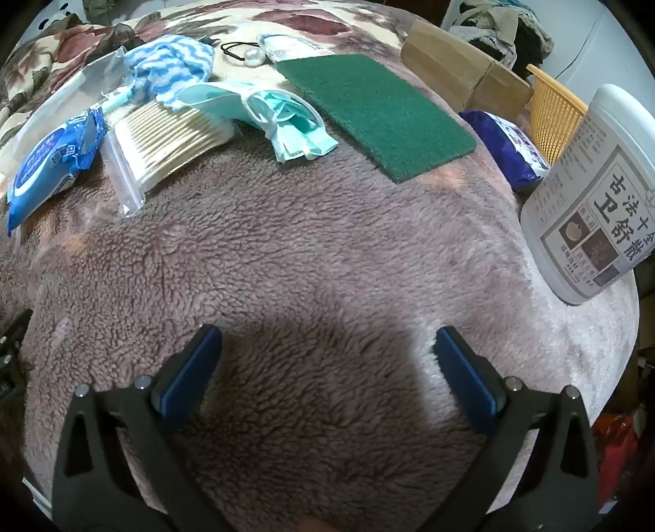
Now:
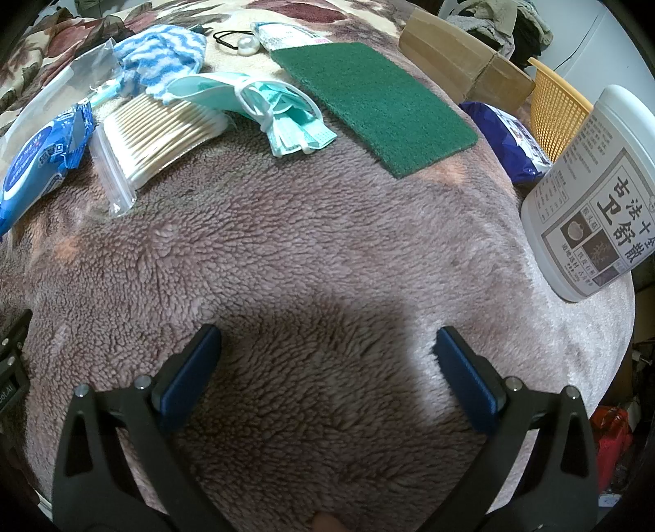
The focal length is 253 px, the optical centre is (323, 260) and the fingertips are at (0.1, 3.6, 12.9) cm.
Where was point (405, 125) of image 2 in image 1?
[404, 133]
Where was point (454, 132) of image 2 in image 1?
[452, 139]
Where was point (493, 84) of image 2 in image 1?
[492, 92]
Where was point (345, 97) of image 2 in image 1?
[346, 106]
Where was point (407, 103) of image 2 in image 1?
[406, 112]
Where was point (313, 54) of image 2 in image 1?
[316, 65]
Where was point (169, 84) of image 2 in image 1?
[179, 92]
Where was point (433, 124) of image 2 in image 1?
[432, 132]
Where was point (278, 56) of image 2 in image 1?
[283, 67]
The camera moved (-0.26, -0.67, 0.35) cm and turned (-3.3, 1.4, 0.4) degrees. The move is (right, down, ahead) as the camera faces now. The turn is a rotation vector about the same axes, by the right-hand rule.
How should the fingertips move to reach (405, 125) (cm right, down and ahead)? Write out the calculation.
In image 1: (404, 133)
Lens distortion: too large to triangulate
Depth by eye ~ 13.5 cm
Right of the camera ~ 5.1 cm
Down from the camera ~ -8.4 cm
Offset = (right, down, depth) - fingertips = (5.1, -8.4, 13.5) - (0.1, 3.6, 12.9) = (5.0, -12.0, 0.6) cm
Between the fingers? no
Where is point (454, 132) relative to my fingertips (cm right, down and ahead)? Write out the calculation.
In image 1: (452, 139)
Lens distortion: too large to triangulate
Depth by eye ~ 14.2 cm
Right of the camera ~ 9.1 cm
Down from the camera ~ -8.9 cm
Offset = (right, down, depth) - fingertips = (9.1, -8.9, 14.2) - (0.1, 3.6, 12.9) = (9.0, -12.5, 1.3) cm
Between the fingers? no
